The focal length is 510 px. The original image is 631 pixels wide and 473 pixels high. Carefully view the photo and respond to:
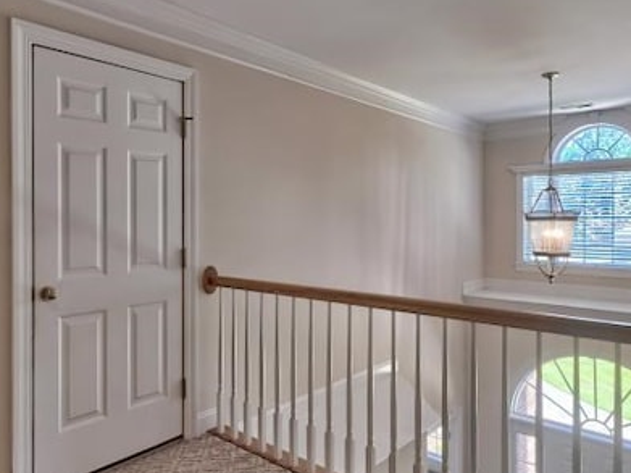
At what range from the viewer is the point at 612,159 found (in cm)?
547

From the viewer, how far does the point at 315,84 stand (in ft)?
12.3

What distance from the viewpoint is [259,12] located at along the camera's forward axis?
279 cm

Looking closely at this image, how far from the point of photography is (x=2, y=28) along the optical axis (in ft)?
6.86

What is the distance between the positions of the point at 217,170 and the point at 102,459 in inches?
66.1

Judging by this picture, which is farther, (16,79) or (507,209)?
(507,209)

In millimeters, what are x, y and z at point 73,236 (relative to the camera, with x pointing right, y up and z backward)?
(-1148, -1, -2341)

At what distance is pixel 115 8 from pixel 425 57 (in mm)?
2086

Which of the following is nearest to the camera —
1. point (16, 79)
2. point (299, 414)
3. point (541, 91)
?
point (16, 79)

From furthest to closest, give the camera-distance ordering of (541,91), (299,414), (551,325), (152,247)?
(541,91)
(299,414)
(152,247)
(551,325)

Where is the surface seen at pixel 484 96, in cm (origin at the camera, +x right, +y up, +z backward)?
(152, 127, -476)

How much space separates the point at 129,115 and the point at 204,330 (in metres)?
1.27

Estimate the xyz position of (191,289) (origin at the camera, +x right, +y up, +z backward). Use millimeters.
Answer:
(-717, -306, -2872)

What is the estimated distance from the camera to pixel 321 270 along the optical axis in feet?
12.6

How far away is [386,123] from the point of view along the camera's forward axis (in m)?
4.57

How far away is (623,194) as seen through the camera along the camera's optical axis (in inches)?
215

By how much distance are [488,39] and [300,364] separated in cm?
247

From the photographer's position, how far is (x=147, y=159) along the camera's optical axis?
266 cm

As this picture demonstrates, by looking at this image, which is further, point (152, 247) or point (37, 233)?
point (152, 247)

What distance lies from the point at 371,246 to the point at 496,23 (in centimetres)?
197

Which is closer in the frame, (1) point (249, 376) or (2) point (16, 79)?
(2) point (16, 79)

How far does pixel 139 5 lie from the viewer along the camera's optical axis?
254cm

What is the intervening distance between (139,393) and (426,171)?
354cm
